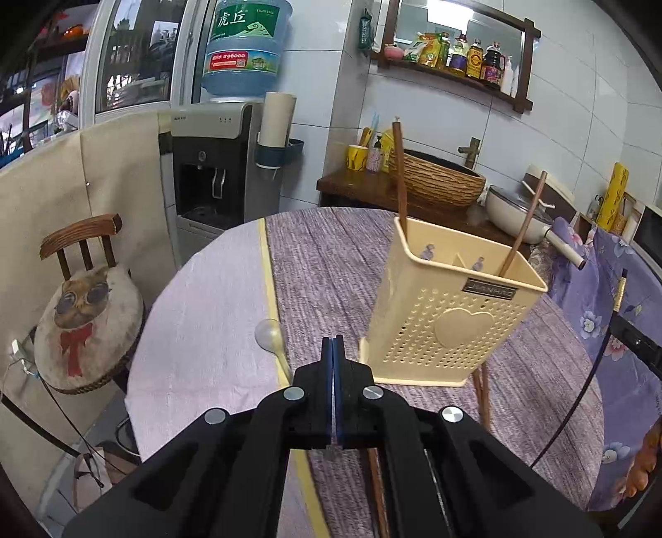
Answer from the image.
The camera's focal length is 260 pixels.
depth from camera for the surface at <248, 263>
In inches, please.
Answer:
14.6 in
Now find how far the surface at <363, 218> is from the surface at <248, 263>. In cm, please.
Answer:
31.4 cm
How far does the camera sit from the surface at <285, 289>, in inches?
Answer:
13.5 in
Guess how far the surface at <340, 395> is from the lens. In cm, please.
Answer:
8.2 cm
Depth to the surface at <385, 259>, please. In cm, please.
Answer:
44.8 cm
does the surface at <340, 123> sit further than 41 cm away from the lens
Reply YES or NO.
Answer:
YES
